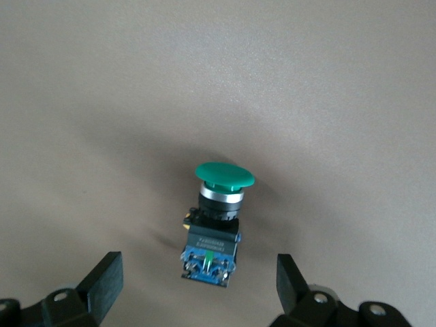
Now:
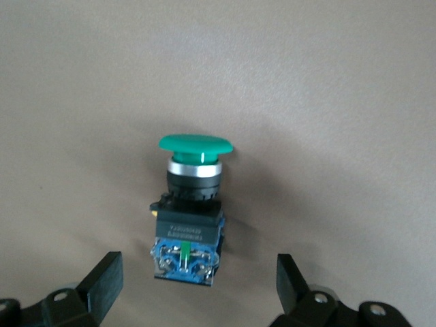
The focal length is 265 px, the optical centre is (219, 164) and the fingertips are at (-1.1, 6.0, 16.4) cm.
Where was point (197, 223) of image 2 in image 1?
[221, 238]
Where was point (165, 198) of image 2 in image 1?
[194, 213]
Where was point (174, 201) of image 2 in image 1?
[202, 217]
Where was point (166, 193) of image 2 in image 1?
[194, 208]
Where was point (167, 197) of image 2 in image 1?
[195, 211]
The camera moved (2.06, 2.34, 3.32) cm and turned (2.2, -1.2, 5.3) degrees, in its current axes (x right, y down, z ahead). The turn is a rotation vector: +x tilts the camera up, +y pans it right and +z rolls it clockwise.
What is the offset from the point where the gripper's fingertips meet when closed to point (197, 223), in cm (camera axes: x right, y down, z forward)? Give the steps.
In image 1: (221, 238)
Lens distortion: small
Corrected for the turn = (221, 238) rotated by (-2.2, 1.2, -5.3) degrees = (234, 248)
Disparity in x = 234 - 197 = 37 px
Pixels from centre = 234 - 219 = 15 px
Depth = (focal length · move right - pixels from centre · move ahead) / disparity = (265 · 2.06 - 15 · 3.32) / 37 = (545.9 - 49.8) / 37 = 496.1 / 37 = 13.4 cm
Right of the camera = (x - centre x) · depth / focal length = (197 - 219) · 13.4 / 265 = -1.1 cm
Down from the camera = (y - centre y) · depth / focal length = (223 - 164) · 13.4 / 265 = 3.0 cm
Offset = (right, down, depth) - fingertips = (-1.1, 3.0, 13.4) - (-1.1, 6.0, 16.4) = (0.0, -3.0, -3.0) cm
Between the fingers? no
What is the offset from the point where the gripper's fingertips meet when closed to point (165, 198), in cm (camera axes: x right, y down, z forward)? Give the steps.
In image 1: (194, 213)
Lens distortion: small
Corrected for the turn = (194, 213) rotated by (-2.2, 1.2, -5.3) degrees = (205, 225)
Disparity in x = 205 - 165 = 40 px
Pixels from centre = 205 - 219 = -14 px
Depth = (focal length · move right - pixels from centre · move ahead) / disparity = (265 · 2.06 - (-14) · 3.32) / 40 = (545.9 - (-46.48)) / 40 = 592.38 / 40 = 14.8 cm
Right of the camera = (x - centre x) · depth / focal length = (165 - 219) · 14.8 / 265 = -3.0 cm
Down from the camera = (y - centre y) · depth / focal length = (198 - 164) · 14.8 / 265 = 1.9 cm
Offset = (right, down, depth) - fingertips = (-3.0, 1.9, 14.8) - (-1.1, 6.0, 16.4) = (-1.9, -4.1, -1.6) cm
Between the fingers? no
